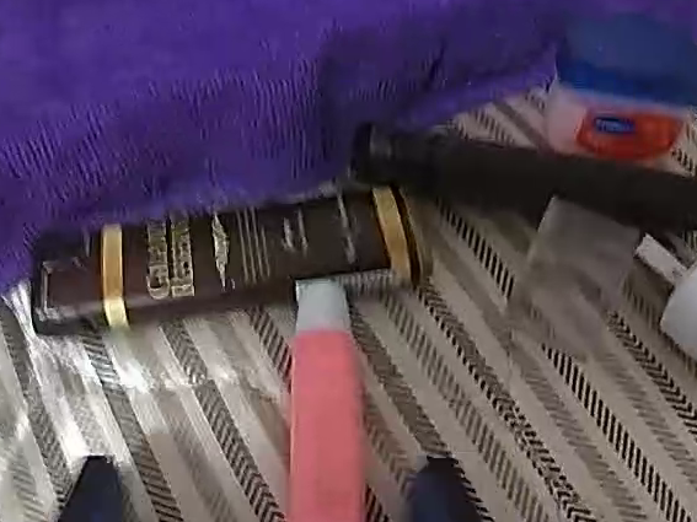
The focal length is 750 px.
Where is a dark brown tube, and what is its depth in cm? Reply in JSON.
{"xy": [229, 261], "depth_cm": 14.5}
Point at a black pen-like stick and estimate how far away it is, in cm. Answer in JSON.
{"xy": [539, 175], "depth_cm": 14.4}
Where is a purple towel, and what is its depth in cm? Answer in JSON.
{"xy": [82, 21], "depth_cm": 20.6}
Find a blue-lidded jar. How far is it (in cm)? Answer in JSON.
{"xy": [628, 87], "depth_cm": 14.0}
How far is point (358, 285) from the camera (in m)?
0.145
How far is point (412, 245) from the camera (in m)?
0.145
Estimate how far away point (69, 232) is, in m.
0.152
